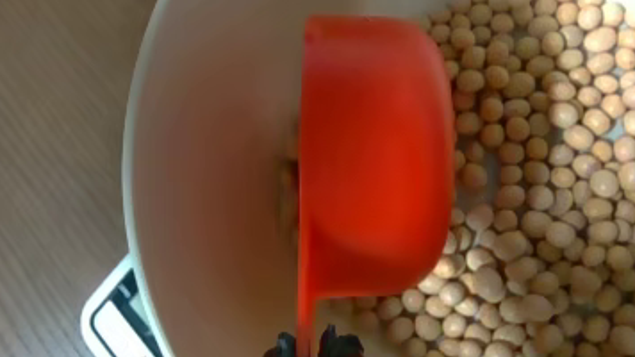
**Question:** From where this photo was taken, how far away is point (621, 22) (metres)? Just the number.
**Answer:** 0.161

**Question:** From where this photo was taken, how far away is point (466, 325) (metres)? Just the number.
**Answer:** 0.158

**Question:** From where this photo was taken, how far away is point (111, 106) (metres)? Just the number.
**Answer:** 0.243

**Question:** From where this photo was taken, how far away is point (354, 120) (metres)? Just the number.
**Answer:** 0.096

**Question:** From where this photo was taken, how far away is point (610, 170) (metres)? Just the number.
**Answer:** 0.155

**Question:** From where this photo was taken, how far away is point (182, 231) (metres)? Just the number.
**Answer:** 0.127

